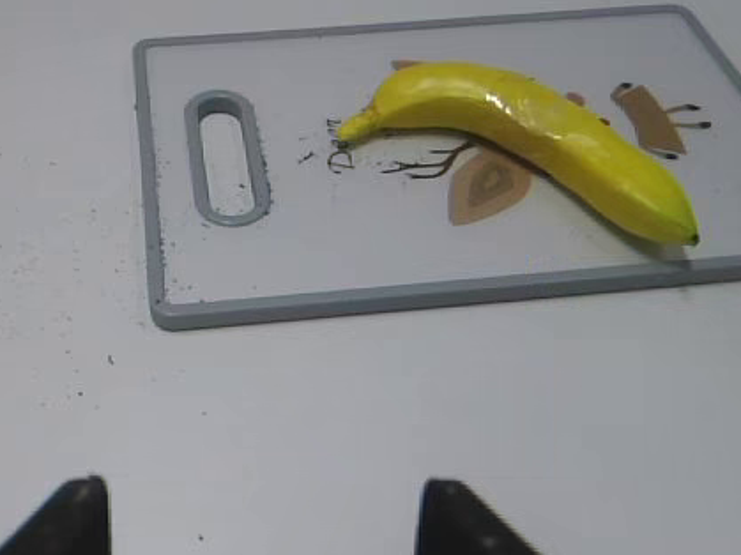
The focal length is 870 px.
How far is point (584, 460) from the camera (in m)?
0.368
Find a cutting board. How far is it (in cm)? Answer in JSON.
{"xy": [267, 228], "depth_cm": 45.2}
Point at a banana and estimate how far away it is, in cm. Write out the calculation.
Location: (496, 105)
Opposite edges: (377, 90), (682, 188)
Size in the image = √((682 − 377)² + (188 − 90)²) = 320 px
Physical size ≈ 16.4 cm
Depth = focal length × physical size ÷ size in the image = 870 × 16.4 ÷ 320 = 44.6 cm
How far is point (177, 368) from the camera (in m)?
0.403
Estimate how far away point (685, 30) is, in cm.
55.0
